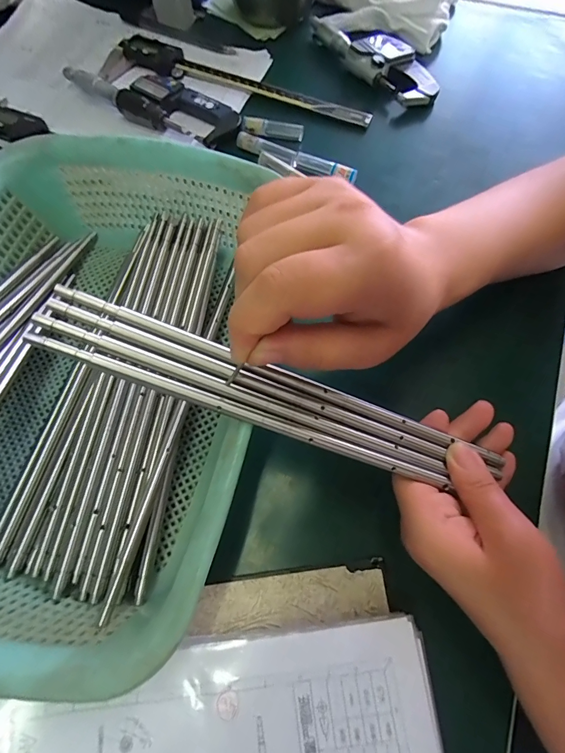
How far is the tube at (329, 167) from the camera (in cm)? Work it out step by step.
Opposite edges: (294, 160), (356, 178)
True size: about 5.8 cm
Size in the image = sqrt((356 - 294)^2 + (178 - 160)^2) = 65 px
Focal length: about 380 px
Distance from the camera = focal length * true size / size in the image = 380 * 5.8 / 65 = 33.9 cm
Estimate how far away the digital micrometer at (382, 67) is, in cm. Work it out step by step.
Opposite edges: (313, 16), (436, 96)
True size: about 14.7 cm
Size in the image = sqrt((436 - 313)^2 + (96 - 16)^2) = 147 px
Distance from the camera = focal length * true size / size in the image = 380 * 14.7 / 147 = 38.0 cm
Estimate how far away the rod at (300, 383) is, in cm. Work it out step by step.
Opposite edges: (60, 298), (495, 467)
True size: about 24.3 cm
Size in the image = sqrt((495 - 60)^2 + (467 - 298)^2) = 467 px
Distance from the camera = focal length * true size / size in the image = 380 * 24.3 / 467 = 19.8 cm
